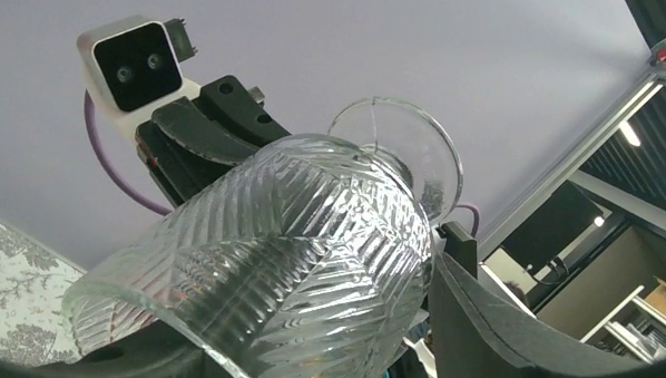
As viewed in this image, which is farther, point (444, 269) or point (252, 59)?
point (252, 59)

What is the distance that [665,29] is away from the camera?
2.903 m

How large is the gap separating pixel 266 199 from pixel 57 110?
0.732 m

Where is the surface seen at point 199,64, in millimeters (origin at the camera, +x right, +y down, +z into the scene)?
(-204, -192, 753)

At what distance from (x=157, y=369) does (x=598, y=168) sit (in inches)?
250.31

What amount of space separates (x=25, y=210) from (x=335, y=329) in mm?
807

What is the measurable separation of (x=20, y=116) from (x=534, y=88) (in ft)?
2.810

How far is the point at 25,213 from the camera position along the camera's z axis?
757 mm

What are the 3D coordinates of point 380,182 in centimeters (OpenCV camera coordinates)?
(1.4, -0.2, 13.8)

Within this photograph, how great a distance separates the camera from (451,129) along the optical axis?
878mm

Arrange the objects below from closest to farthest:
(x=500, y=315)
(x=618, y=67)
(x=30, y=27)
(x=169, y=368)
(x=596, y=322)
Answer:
(x=169, y=368)
(x=500, y=315)
(x=30, y=27)
(x=618, y=67)
(x=596, y=322)

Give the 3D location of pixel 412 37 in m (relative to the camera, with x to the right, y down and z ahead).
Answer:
(0.136, -0.256, 0.808)

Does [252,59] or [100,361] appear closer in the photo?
[100,361]

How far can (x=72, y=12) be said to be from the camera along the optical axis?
27.40 inches

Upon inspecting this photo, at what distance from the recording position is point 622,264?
4896mm

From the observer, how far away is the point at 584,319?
4.687m

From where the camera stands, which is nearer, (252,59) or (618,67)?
(252,59)

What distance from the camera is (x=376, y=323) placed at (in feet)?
0.382

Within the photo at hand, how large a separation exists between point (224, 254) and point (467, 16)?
813 millimetres

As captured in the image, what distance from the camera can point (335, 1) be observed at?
0.765 meters

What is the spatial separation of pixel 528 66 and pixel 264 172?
0.856 metres

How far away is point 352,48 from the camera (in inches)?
31.25

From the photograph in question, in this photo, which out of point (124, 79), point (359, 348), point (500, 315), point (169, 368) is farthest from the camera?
point (124, 79)
